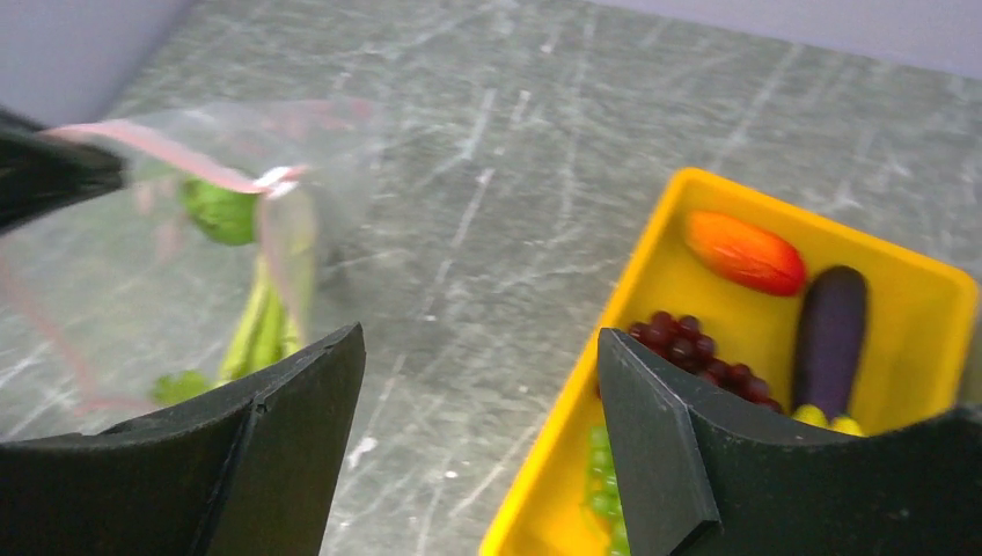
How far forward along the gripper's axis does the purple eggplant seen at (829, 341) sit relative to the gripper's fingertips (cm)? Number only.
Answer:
13.6
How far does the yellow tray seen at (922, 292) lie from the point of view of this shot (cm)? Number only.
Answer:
41.2
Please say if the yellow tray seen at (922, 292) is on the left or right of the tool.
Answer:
right
